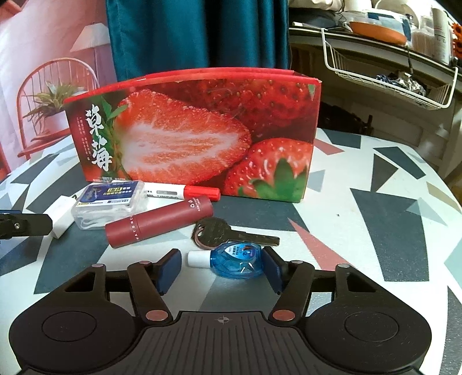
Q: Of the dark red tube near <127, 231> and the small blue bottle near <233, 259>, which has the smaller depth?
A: The small blue bottle
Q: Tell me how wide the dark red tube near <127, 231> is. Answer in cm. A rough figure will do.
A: 2 cm
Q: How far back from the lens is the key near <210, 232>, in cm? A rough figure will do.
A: 18 cm
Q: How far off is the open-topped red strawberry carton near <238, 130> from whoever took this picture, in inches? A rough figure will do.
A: 7 in
